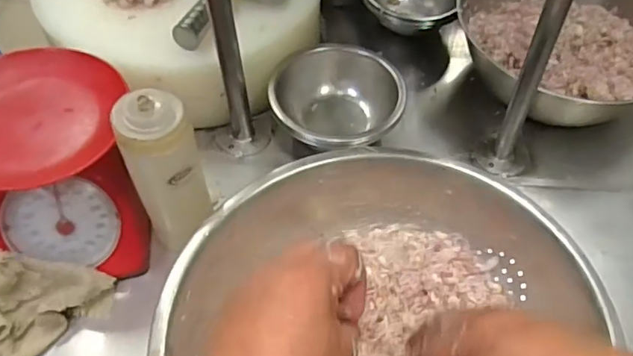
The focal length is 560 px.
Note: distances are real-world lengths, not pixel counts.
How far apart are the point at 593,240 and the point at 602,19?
1.105ft

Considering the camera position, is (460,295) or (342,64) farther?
(342,64)

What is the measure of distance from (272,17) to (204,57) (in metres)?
0.11

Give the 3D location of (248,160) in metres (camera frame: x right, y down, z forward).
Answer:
(-0.082, -0.021, 0.708)

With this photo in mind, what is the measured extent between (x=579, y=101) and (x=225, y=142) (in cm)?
44.8

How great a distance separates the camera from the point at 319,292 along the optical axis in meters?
0.28

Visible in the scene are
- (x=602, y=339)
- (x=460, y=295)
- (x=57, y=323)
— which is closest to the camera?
(x=602, y=339)

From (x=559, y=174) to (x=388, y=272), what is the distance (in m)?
0.35

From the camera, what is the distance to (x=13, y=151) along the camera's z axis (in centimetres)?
51.7

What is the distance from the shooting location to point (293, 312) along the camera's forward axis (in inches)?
10.99

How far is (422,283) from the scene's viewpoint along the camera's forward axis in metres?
0.51

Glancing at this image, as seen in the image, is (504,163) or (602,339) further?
(504,163)

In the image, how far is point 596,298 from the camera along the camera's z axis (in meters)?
0.45

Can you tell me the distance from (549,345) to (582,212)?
1.320ft

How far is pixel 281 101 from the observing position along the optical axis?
0.69 m

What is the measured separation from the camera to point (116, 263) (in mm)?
585

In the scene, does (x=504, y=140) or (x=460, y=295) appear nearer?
(x=460, y=295)

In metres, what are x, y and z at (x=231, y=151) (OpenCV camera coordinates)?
(-0.105, -0.032, 0.713)

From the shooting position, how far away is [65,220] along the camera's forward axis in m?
0.57

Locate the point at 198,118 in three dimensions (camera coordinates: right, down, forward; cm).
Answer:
(-14.3, -7.3, 70.3)

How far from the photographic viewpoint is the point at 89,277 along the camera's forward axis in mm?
563

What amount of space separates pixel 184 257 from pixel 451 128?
0.42 meters

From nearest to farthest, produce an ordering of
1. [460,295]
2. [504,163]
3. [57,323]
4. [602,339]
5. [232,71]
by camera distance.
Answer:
1. [602,339]
2. [460,295]
3. [57,323]
4. [232,71]
5. [504,163]
